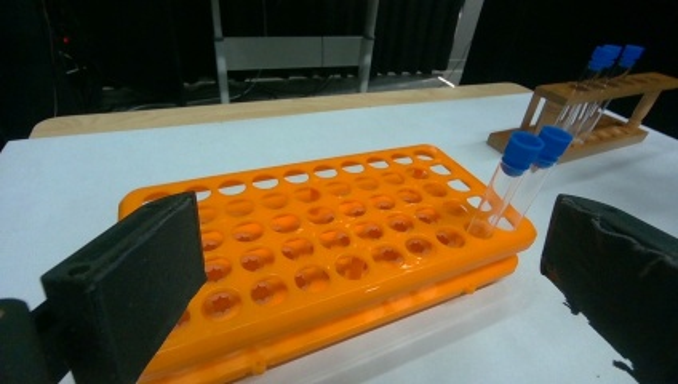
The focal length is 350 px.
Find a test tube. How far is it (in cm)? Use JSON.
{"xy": [526, 144], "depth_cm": 17.4}
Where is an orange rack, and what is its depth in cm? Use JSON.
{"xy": [339, 247], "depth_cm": 20.1}
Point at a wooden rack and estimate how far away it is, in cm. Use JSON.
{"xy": [614, 133], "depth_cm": 46.1}
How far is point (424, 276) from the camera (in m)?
0.193
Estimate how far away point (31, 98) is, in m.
1.111
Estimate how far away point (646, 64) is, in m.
0.914
